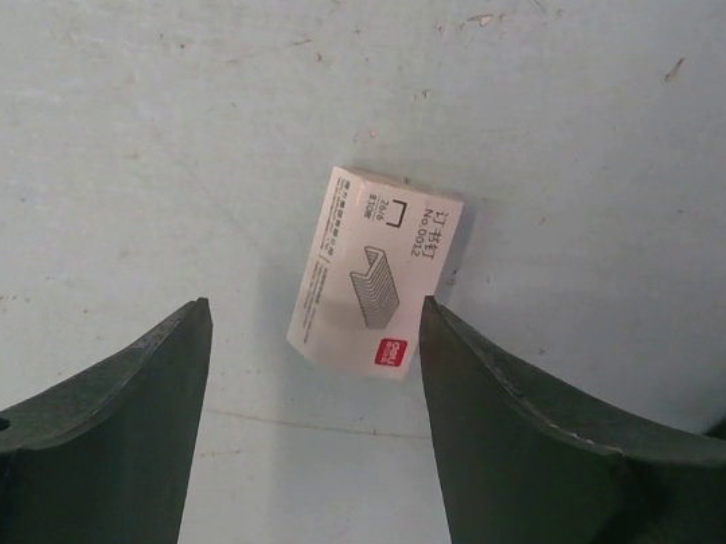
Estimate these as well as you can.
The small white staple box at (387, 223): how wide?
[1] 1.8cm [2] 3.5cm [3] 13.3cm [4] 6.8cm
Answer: 2
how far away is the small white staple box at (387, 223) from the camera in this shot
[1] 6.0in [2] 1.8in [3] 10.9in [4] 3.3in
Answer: 1
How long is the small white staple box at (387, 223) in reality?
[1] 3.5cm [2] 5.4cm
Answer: 2
